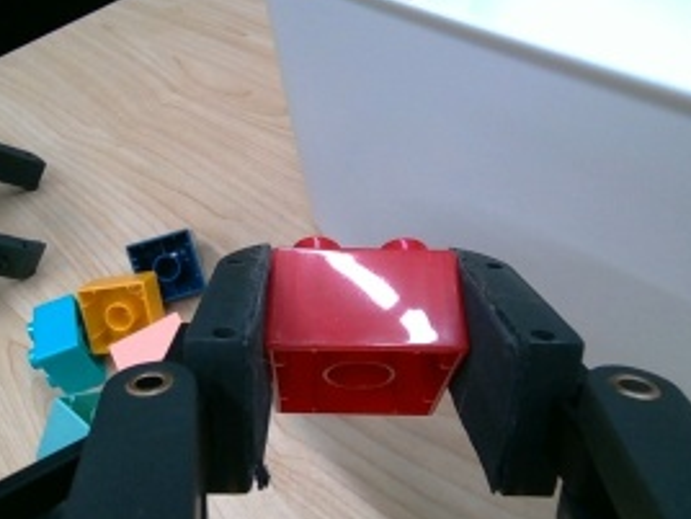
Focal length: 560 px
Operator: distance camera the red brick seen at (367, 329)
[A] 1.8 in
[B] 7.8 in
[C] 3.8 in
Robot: C
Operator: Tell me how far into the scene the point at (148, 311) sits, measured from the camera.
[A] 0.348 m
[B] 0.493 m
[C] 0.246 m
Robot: C
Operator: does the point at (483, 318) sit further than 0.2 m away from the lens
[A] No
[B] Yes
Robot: A
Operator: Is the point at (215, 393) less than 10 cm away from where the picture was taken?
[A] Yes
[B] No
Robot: A
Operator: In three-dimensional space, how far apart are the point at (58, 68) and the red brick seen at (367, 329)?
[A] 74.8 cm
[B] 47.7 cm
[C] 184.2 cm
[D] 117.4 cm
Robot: B
